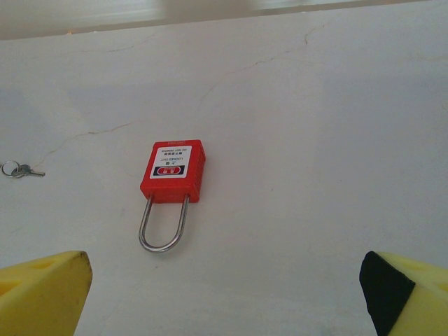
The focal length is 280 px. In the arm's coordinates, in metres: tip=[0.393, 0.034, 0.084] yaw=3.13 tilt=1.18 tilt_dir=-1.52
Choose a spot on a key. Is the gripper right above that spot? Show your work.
Key: at (16, 172)
Going straight down, the gripper lands at: (246, 315)
Error right in the image ≈ -0.205 m
Error up in the image ≈ 0.123 m
Image right, in the arm's axes = (cos(yaw), sin(yaw)) = (cos(3.13), sin(3.13)) = (-1.000, 0.012)
Image up, in the arm's axes = (-sin(yaw), cos(yaw)) = (-0.012, -1.000)
Move = error right × image right + error up × image up = -0.205 × (-1.000, 0.012) + 0.123 × (-0.012, -1.000) = (0.204, -0.125) m
Target = tip + move = (0.393, 0.034) + (0.204, -0.125) = (0.597, -0.091) m
Length of the move = √(0.204² + (-0.125)²) = 0.239 m
Lined up (within 0.02 m)? 0.239 ≥ 0.02, so no
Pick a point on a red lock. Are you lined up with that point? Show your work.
Red lock: at (173, 171)
Going straight down, the gripper lands at: (246, 315)
Error right in the image ≈ -0.045 m
Error up in the image ≈ 0.087 m
Image right, in the arm's axes = (cos(yaw), sin(yaw)) = (cos(3.13), sin(3.13)) = (-1.000, 0.012)
Image up, in the arm's axes = (-sin(yaw), cos(yaw)) = (-0.012, -1.000)
Move = error right × image right + error up × image up = -0.045 × (-1.000, 0.012) + 0.087 × (-0.012, -1.000) = (0.044, -0.088) m
Target = tip + move = (0.393, 0.034) + (0.044, -0.088) = (0.437, -0.054) m
Length of the move = √(0.044² + (-0.088)²) = 0.098 m
Lined up (within 0.02 m)? 0.098 ≥ 0.02, so no
